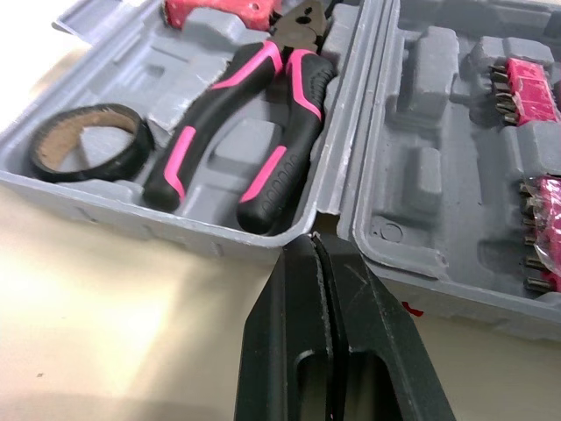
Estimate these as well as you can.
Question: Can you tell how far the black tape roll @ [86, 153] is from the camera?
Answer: 127 millimeters

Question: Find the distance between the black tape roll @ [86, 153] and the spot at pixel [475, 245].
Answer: 145 millimeters

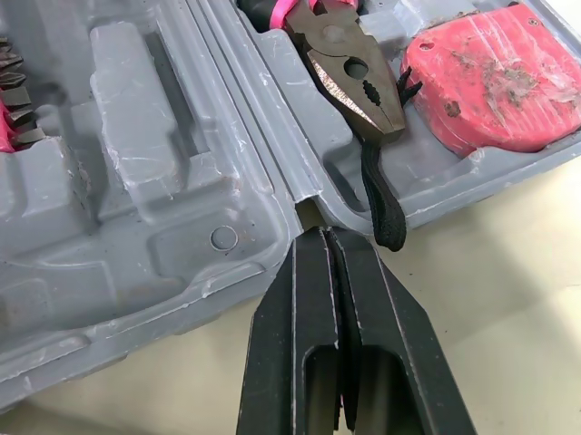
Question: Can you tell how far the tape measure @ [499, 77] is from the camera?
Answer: 122 millimeters

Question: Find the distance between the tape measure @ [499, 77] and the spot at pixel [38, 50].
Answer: 161 millimeters

